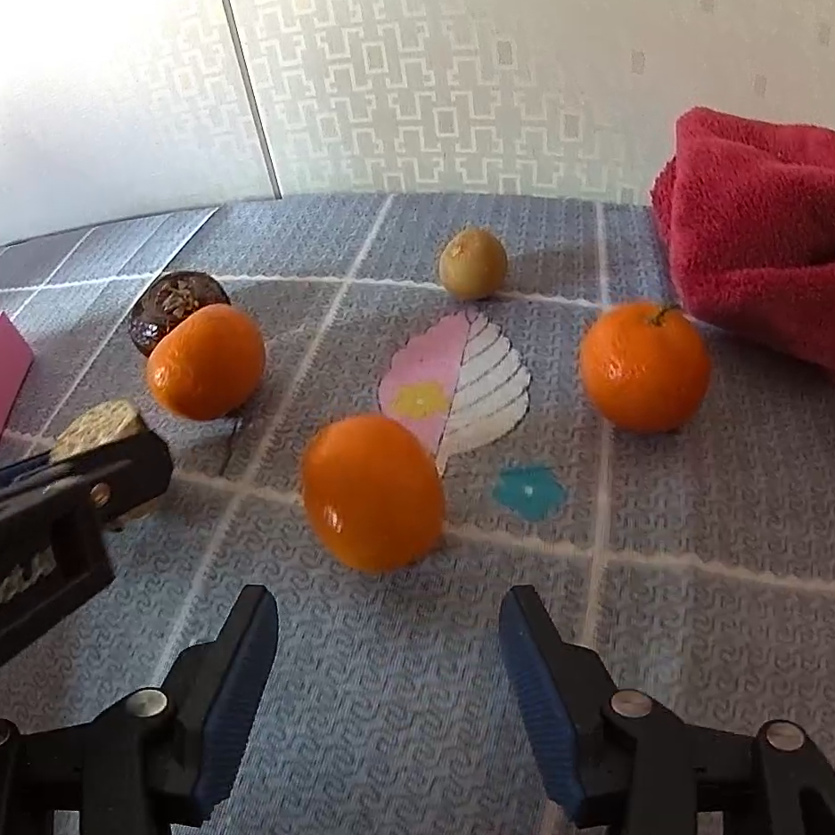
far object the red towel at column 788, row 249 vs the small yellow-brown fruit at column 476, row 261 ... small yellow-brown fruit
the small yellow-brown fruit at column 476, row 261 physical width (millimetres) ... 25
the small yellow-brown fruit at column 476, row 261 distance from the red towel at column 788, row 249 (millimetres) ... 111
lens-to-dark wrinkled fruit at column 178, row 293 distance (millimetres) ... 194
